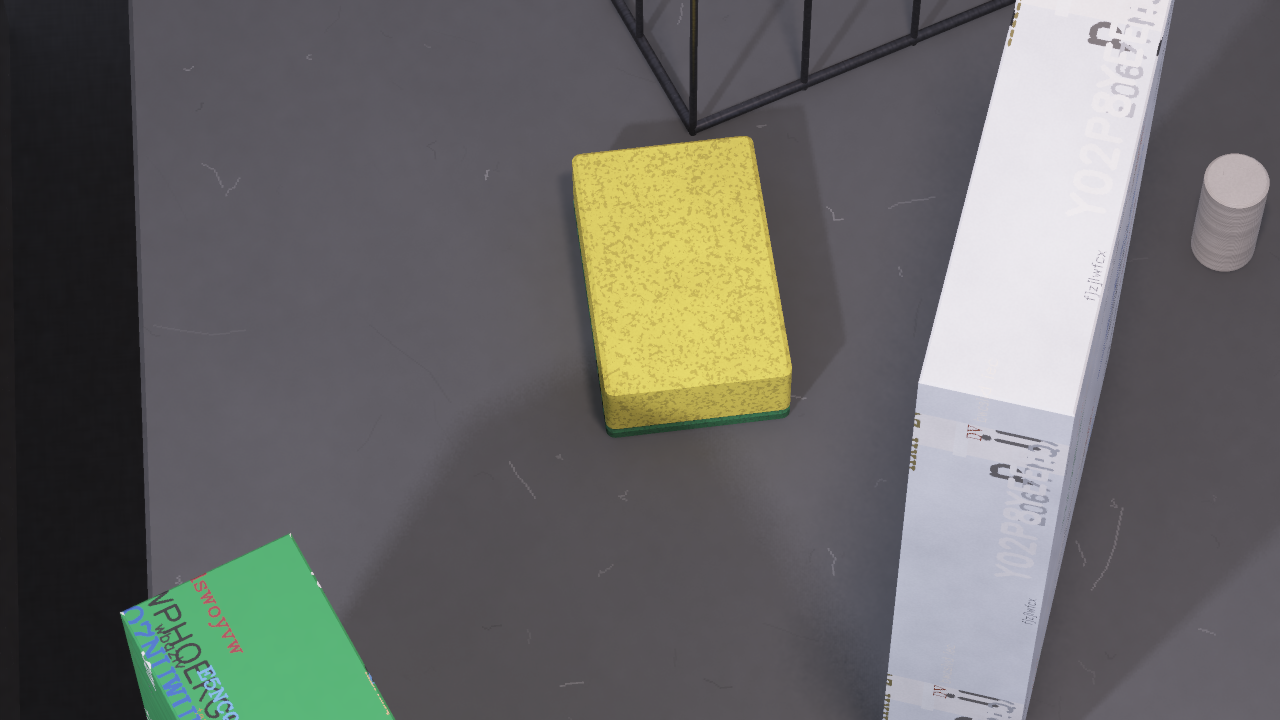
What's the depth of the sponge at column 681, row 287 in this frame? No need to be exact. Reply in plain English.
Judging by eye, the sponge at column 681, row 287 is 5 ft from the camera.

Between point column 87, row 265 and the sponge at column 681, row 287, what's the distance? No need to be exact. Reply in plain English.
Going straight from point column 87, row 265 to the sponge at column 681, row 287 covers 3 ft.

I'm trying to tell which is farther from the camera, the cylinder at column 1229, row 212 or point column 87, row 265. Reply in plain English.
Of the cylinder at column 1229, row 212 and point column 87, row 265, the one farther from the camera is point column 87, row 265.

Tell me if point column 715, row 374 is nearer to the camera than 2 ft. True or false?
False

Tell me how far into the scene point column 637, row 419 sits, measured from the camera. No need to be exact. Reply in plain English.
Point column 637, row 419 has a depth from the camera of 5 ft.

Compute the depth of point column 341, row 603 in camera coordinates. No need to be exact. Reply in plain English.
The camera's distance to point column 341, row 603 comes out to 5 ft.

